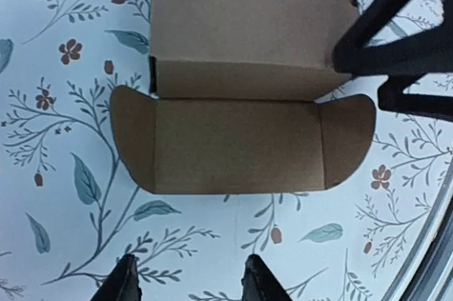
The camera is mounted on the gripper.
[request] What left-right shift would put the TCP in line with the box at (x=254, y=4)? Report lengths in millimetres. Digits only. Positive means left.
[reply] -30
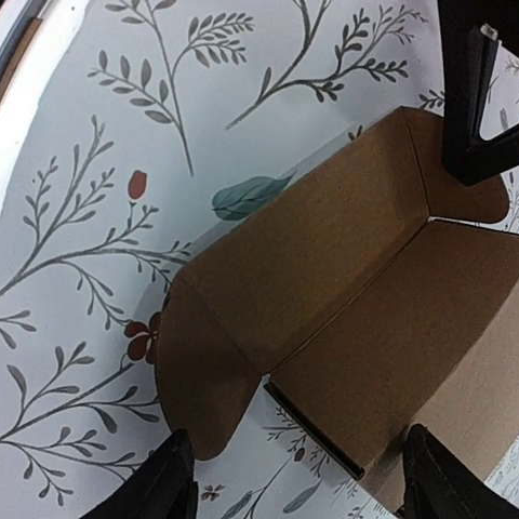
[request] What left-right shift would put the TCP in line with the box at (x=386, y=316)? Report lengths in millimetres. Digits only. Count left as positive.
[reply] -32
